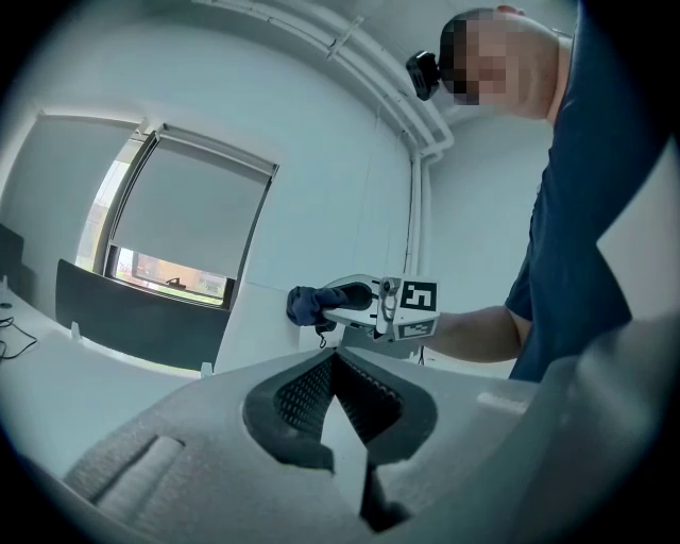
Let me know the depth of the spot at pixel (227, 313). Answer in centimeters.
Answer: 46.5 cm
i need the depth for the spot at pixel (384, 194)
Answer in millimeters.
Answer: 1113 mm
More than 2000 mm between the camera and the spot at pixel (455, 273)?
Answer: nope
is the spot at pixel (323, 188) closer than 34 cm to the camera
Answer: nope
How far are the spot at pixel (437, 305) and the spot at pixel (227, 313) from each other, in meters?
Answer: 0.581 m
